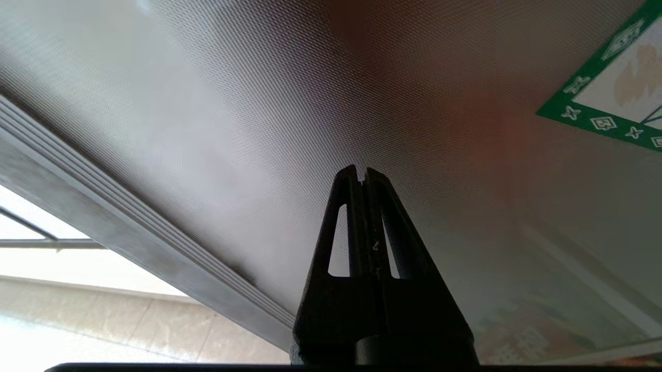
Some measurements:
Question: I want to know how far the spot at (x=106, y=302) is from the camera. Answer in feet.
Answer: 7.3 ft

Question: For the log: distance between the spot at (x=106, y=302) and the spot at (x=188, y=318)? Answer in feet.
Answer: 2.7 ft

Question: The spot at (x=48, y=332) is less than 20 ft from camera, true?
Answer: yes

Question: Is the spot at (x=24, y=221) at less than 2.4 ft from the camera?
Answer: no

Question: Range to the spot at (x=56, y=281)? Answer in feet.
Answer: 8.5 ft

